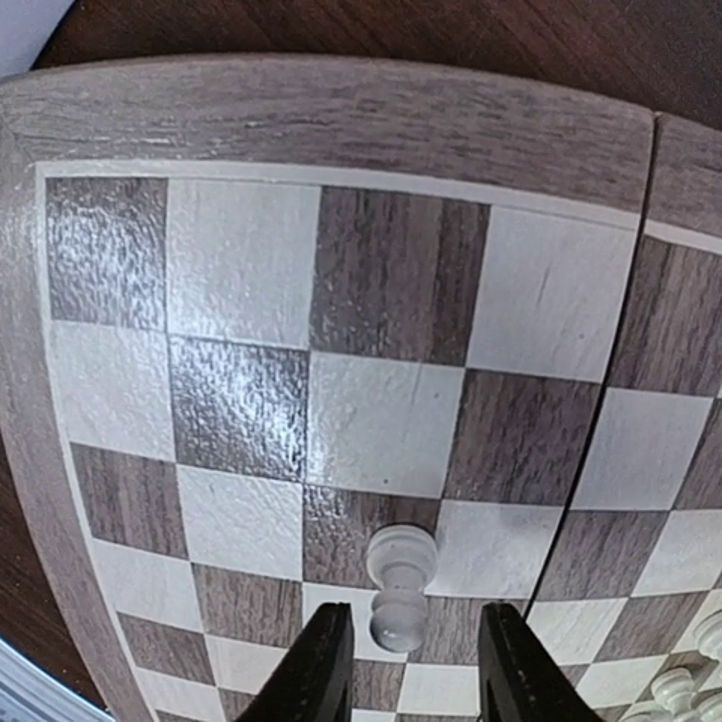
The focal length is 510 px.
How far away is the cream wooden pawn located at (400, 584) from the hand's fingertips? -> Approx. 10 millimetres.
